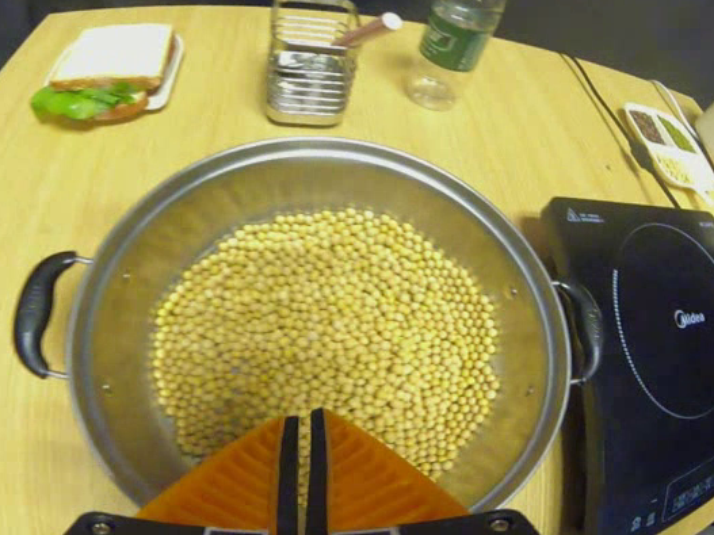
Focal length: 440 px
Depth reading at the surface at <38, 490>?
16.7 centimetres or so.

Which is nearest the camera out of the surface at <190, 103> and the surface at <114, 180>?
The surface at <114, 180> is nearer.

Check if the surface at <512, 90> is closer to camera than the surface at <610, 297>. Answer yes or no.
no

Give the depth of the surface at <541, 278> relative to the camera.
I'd say 23.0 centimetres.

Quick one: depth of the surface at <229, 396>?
22.3 centimetres or so.

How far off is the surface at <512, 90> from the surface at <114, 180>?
roughly 42.9 centimetres

